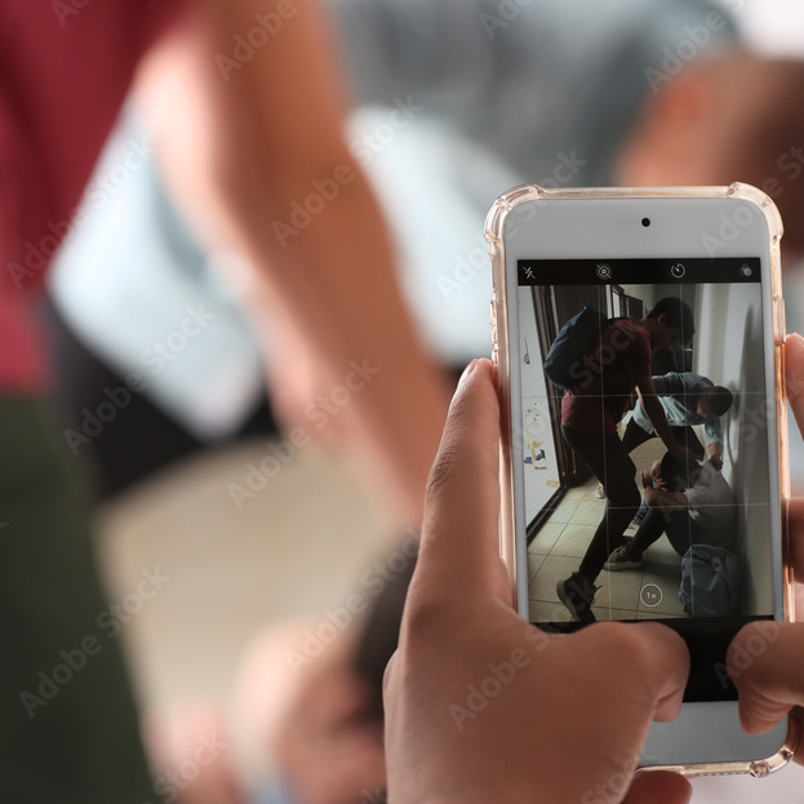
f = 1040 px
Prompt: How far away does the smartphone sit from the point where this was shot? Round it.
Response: From the viewpoint of this photo, the smartphone is 25 cm away.

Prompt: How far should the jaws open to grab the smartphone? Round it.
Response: Width-wise, the smartphone comes in at 7 cm.

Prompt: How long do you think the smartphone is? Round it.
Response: The true length of the smartphone, not its pixel size, is 14 cm.

